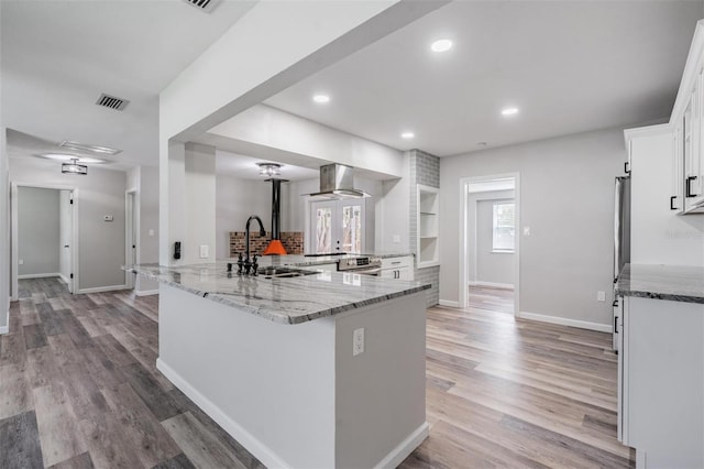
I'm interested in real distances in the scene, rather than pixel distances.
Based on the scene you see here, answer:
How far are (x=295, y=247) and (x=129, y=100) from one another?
509cm

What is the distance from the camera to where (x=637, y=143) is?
2.98 m

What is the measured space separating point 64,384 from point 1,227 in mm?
2436

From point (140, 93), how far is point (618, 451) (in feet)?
14.2

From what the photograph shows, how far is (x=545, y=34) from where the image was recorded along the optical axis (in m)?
2.13

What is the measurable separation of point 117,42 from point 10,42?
70 cm

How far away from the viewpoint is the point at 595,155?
4.18 m

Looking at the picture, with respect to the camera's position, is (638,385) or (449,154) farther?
(449,154)

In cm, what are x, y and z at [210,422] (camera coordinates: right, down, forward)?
(-91, 121, 215)

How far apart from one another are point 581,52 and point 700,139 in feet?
3.02

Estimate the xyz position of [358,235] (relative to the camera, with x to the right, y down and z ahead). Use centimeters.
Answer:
(12, 1, 643)

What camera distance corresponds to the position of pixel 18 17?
6.34 ft

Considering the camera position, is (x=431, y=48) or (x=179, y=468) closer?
(x=179, y=468)

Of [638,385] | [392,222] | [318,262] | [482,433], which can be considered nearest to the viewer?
[638,385]

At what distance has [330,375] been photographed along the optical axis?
56.6 inches

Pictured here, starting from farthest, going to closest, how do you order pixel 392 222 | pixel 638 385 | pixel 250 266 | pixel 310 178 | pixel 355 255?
pixel 310 178 > pixel 392 222 > pixel 355 255 > pixel 250 266 > pixel 638 385

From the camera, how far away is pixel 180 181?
113 inches

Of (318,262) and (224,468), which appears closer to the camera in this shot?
(224,468)

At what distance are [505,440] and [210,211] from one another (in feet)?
9.64

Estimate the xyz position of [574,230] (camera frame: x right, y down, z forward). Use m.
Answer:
(2.90, -0.05, 4.34)

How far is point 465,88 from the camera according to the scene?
293 cm

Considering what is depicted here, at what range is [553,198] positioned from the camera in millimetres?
4504

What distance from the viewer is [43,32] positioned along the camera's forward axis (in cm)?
209
